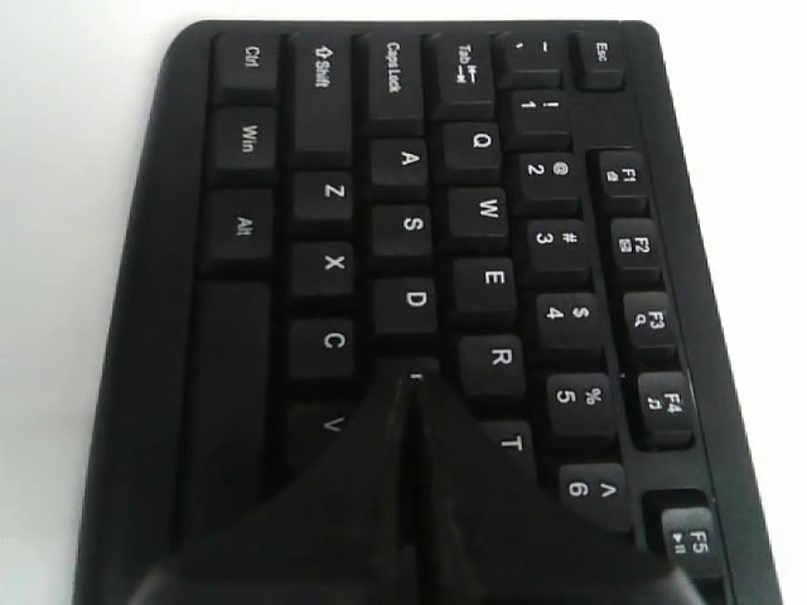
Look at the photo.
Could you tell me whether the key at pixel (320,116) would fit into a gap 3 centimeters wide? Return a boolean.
True
